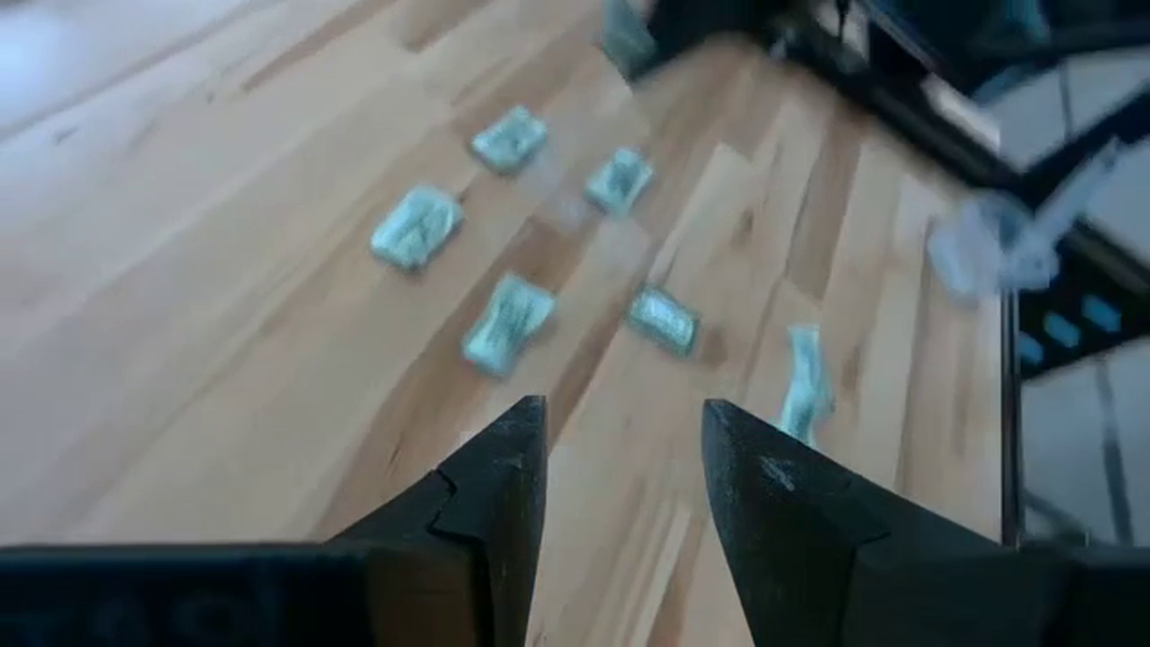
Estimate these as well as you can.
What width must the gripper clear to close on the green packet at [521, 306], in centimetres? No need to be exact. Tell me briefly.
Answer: The green packet at [521, 306] measures 3 centimetres across.
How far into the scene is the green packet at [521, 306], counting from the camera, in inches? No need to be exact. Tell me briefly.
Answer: The green packet at [521, 306] appears at a camera distance of 14 inches.
